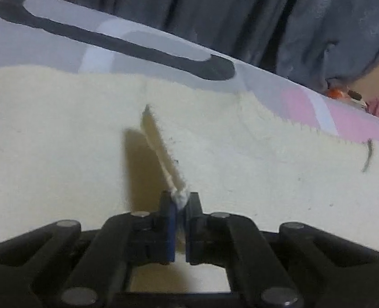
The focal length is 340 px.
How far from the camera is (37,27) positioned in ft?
0.843

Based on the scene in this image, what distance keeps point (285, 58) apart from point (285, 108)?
3.027 ft

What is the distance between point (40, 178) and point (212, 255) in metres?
0.107

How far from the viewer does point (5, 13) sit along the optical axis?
0.255 metres

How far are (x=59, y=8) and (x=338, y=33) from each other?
3.459 feet

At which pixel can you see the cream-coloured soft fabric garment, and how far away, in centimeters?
(6, 156), 16.7 centimeters

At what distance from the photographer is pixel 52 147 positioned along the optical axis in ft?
0.603

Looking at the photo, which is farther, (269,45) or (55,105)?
(269,45)

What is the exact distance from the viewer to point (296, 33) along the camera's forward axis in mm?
1092

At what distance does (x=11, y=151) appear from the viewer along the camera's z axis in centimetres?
17.0

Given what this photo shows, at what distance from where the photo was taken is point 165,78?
270 millimetres

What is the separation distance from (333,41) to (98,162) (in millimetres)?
1129

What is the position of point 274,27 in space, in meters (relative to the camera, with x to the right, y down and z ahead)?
(0.309, -0.450, 1.133)

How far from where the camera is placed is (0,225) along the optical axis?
14.2 centimetres

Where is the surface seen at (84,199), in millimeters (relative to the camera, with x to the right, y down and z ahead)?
(-55, 24, 170)

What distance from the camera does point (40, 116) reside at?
0.636 feet

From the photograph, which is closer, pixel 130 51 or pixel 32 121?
pixel 32 121

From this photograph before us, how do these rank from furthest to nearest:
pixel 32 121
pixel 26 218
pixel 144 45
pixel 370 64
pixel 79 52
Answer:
pixel 370 64 → pixel 144 45 → pixel 79 52 → pixel 32 121 → pixel 26 218
